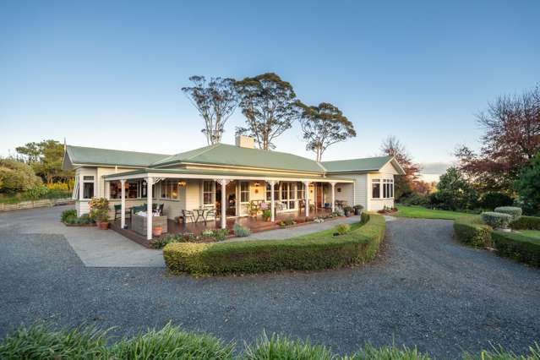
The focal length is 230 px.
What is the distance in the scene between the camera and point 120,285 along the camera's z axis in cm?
515

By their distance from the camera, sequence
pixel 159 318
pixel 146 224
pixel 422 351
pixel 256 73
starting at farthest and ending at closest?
pixel 256 73
pixel 146 224
pixel 159 318
pixel 422 351

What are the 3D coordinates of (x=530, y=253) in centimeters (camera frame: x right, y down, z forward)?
(765, 215, 667)

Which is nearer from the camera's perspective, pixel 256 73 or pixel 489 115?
pixel 489 115

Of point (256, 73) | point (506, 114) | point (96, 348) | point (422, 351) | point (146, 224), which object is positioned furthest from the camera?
point (256, 73)

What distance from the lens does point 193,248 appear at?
5879 mm

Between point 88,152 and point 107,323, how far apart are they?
14.6 m

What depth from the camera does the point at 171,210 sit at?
13.1m

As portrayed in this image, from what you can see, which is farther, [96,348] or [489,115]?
[489,115]

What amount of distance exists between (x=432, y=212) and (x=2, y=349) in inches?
915

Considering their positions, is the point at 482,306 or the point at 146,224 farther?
the point at 146,224

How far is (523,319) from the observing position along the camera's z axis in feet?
12.5

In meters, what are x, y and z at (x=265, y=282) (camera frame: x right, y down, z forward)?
(-0.10, 2.44, 5.39)

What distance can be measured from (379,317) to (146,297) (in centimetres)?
440

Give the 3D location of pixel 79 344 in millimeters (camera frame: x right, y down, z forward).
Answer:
(-1818, 1564, 2158)

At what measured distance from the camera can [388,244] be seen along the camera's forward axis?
8812mm

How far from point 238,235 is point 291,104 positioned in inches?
891

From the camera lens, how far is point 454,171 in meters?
21.6

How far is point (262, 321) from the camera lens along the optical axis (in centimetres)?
373

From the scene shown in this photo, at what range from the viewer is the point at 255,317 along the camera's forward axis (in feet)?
12.7

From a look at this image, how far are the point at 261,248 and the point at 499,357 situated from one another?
453 centimetres

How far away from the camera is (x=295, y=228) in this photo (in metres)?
11.7

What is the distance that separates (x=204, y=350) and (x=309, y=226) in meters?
10.4
